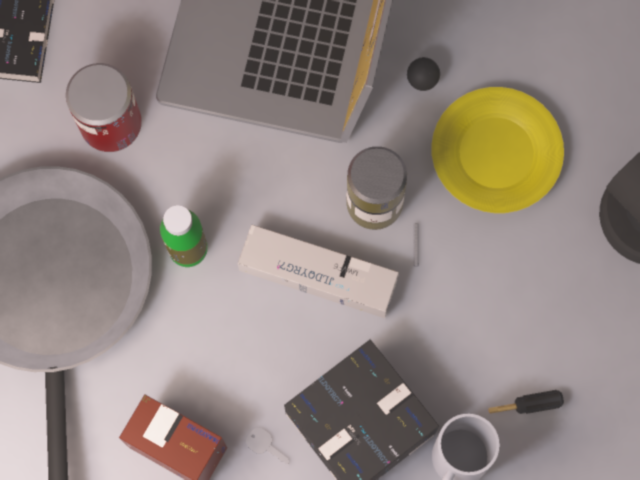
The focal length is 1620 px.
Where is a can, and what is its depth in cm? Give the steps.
Position in the image: (376, 187)
Opposite edges: (347, 187), (405, 188)
Size in the image = sqrt((405 - 347)^2 + (188 - 187)^2) = 58 px
Actual size ≈ 6.4 cm
Depth = focal length * actual size / size in the image = 1620 * 6.4 / 58 = 178.8 cm
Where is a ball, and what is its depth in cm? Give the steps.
Position in the image: (423, 74)
Opposite edges: (423, 57), (423, 90)
Size in the image = 90 - 57 = 33 px
Actual size ≈ 3.9 cm
Depth = focal length * actual size / size in the image = 1620 * 3.9 / 33 = 191.5 cm
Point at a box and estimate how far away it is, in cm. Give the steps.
Position in the image: (361, 416)
Opposite edges: (325, 373), (396, 464)
Size in the image = sqrt((396 - 325)^2 + (464 - 373)^2) = 115 px
Actual size ≈ 12.4 cm
Depth = focal length * actual size / size in the image = 1620 * 12.4 / 115 = 174.7 cm
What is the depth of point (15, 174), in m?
1.858
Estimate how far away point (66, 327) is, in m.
1.856
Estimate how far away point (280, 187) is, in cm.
189.8
